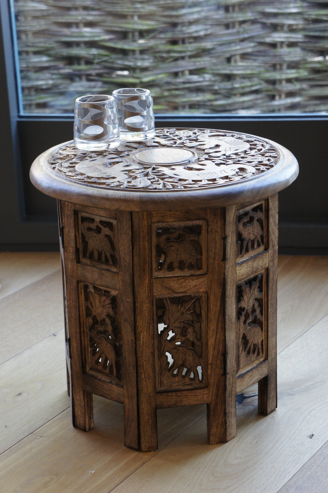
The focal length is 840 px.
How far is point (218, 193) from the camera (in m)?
1.250
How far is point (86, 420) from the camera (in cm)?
145.0
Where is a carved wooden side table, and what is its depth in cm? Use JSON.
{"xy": [168, 274], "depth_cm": 130.1}
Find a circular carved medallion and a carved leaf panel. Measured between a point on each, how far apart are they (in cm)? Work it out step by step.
Circular carved medallion: at (170, 162), depth ≈ 138.4 cm
Carved leaf panel: at (101, 332), depth ≈ 138.4 cm
Difference in the image plane ≈ 30.2 cm
Depth difference = 138.4 − 138.4 = 0.0 cm
Distance = √(difference in the image plane² + depth difference²) = √(30.2² + 0.0²) = 30.2 cm
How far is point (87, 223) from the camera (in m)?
1.330
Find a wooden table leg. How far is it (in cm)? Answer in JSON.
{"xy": [271, 314], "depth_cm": 143.1}
